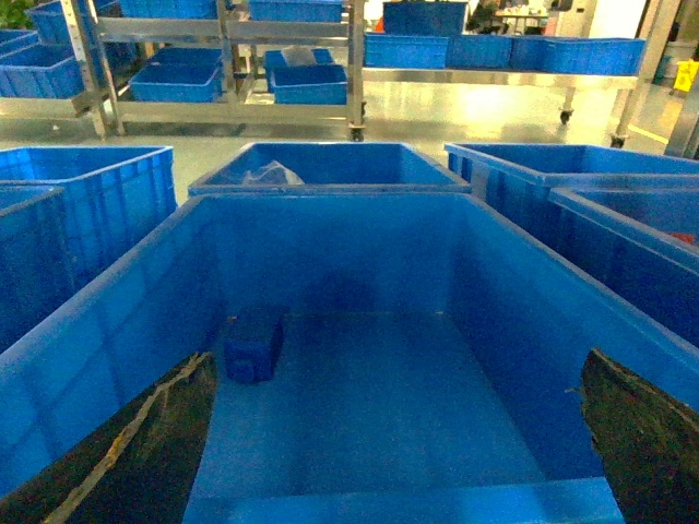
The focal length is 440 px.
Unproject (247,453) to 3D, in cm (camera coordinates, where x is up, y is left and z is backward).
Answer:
(-14.8, 9.1, -35.9)

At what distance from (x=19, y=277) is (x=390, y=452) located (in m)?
0.418

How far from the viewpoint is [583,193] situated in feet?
1.786

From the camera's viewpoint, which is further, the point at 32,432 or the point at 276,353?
the point at 276,353

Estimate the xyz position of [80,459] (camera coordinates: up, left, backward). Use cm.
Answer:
(-2.8, 4.2, -6.6)

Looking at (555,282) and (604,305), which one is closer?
(604,305)

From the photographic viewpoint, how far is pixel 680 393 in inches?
7.95

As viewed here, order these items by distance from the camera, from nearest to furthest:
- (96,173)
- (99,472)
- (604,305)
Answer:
1. (99,472)
2. (604,305)
3. (96,173)

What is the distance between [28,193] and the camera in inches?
20.87

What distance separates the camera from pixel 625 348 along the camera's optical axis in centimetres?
24.0

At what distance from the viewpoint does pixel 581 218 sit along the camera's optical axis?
0.480 metres

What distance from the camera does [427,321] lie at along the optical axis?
54.3cm

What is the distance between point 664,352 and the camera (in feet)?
0.697

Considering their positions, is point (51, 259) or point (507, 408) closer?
point (507, 408)

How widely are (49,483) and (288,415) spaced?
1.160 feet

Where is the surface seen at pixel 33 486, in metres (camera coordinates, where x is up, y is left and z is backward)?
(-0.030, 0.046, -0.062)

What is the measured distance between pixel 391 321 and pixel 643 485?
46.3cm

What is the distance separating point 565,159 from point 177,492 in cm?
110.0

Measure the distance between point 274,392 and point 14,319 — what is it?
28.3 centimetres

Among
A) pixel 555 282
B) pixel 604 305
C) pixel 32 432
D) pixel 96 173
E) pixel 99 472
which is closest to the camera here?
pixel 99 472

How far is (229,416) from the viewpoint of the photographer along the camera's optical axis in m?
0.394

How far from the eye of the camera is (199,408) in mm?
91

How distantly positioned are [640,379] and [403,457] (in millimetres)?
303
